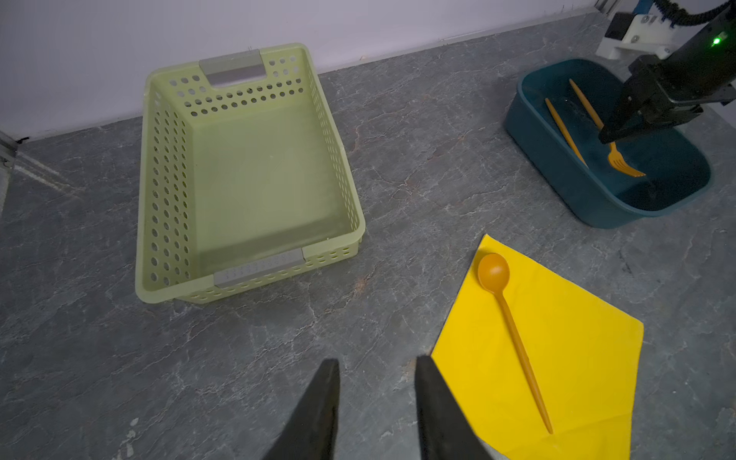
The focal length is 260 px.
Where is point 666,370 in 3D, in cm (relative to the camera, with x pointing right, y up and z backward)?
(32.8, -15.0, -28.9)

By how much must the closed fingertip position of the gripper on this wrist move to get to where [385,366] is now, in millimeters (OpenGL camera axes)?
(15, -91, -189)

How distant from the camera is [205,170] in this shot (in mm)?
372

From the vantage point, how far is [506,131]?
423 mm

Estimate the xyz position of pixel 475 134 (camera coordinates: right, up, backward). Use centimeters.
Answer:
(16.5, 13.8, -41.8)

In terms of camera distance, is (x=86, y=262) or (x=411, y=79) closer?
(x=86, y=262)

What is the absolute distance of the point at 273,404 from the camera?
266mm

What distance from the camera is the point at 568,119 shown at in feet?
1.421

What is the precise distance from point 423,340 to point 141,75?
0.547 meters

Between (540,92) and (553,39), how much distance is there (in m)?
0.201

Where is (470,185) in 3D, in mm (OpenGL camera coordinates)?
(143, 56, -379)

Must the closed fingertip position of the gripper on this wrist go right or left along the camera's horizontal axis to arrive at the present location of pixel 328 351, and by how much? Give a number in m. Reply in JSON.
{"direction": "left", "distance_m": 0.048}

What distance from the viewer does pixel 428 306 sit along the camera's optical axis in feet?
1.015

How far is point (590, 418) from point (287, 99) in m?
0.541

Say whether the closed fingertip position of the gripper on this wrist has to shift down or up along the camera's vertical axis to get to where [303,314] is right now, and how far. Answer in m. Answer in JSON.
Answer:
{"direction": "down", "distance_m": 0.045}

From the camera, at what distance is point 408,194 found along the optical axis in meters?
0.370

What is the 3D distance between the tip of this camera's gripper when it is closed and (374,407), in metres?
0.213

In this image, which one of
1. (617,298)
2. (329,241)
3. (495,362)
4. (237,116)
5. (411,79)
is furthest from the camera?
(411,79)

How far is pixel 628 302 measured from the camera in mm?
318

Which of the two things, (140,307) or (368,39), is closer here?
(140,307)

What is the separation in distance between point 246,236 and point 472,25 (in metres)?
0.583

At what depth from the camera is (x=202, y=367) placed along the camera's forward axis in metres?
0.278

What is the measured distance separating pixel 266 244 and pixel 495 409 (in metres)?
0.312

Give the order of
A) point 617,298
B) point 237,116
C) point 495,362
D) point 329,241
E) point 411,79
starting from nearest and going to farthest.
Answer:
point 329,241 → point 495,362 → point 617,298 → point 237,116 → point 411,79

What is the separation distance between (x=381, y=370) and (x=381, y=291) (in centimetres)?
7.9

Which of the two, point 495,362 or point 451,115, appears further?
point 451,115

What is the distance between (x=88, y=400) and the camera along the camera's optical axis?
26.4 cm
